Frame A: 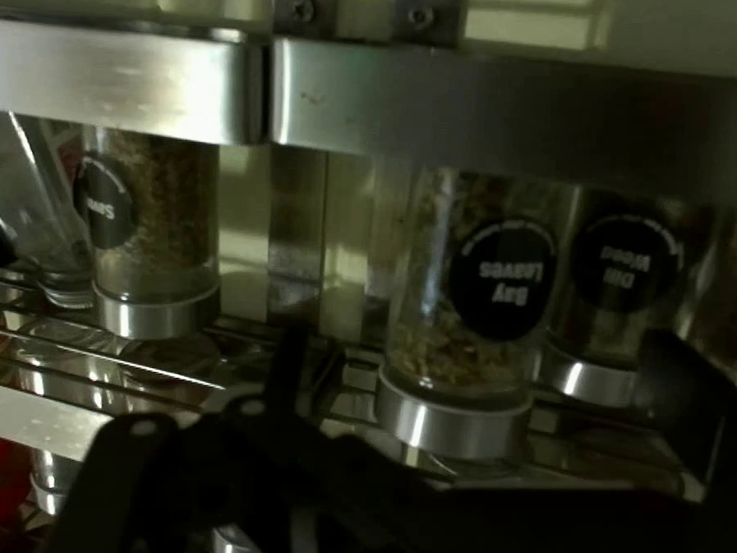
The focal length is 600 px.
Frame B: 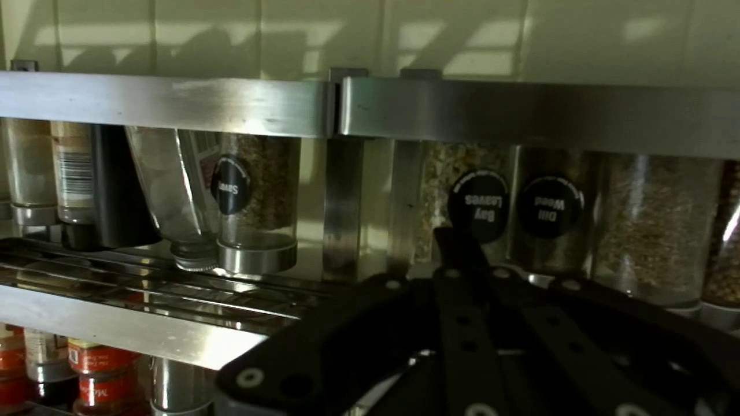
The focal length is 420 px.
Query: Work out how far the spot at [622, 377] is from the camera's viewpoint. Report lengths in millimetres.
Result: 77
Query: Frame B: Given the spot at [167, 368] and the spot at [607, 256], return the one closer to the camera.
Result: spot at [607, 256]
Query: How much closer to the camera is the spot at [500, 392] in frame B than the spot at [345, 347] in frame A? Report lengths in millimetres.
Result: 191
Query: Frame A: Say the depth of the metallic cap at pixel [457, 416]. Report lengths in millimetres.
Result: 153
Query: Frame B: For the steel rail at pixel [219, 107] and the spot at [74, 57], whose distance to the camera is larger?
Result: spot at [74, 57]
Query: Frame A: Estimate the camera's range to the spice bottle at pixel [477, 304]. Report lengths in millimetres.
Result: 149
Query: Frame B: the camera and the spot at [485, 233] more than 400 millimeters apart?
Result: No.
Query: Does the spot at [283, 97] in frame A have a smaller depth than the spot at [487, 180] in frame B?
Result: Yes.
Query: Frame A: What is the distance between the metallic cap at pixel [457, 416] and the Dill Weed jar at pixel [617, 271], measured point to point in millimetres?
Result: 64
